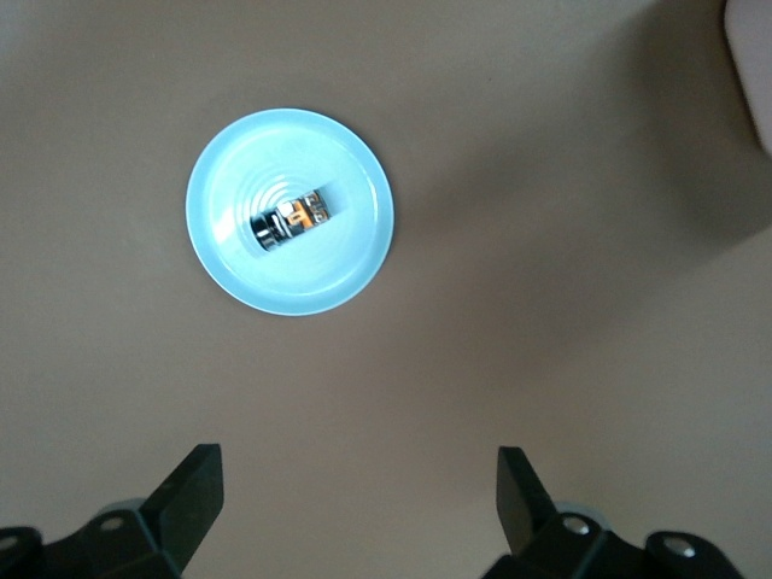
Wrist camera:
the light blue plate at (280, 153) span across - 0.185 m
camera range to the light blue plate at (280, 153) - 0.420 m
